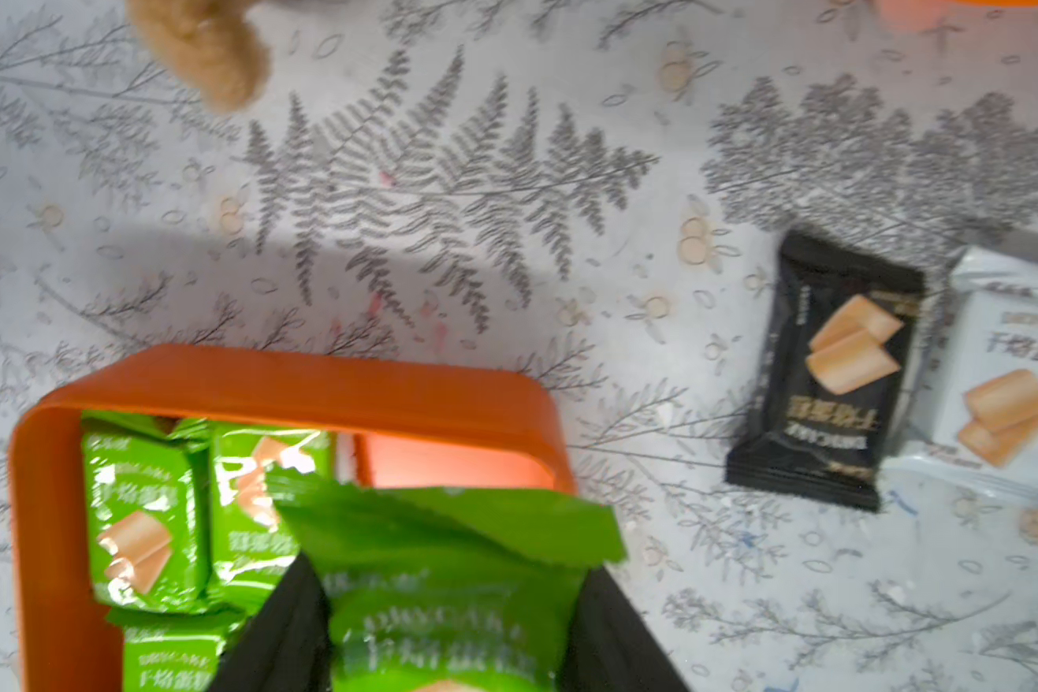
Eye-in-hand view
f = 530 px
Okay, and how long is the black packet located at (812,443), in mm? 85
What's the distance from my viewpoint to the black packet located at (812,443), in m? 0.187
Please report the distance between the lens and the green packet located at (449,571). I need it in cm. 7.6
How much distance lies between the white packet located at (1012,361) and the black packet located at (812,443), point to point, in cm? 7.0
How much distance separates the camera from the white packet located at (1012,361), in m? 0.180
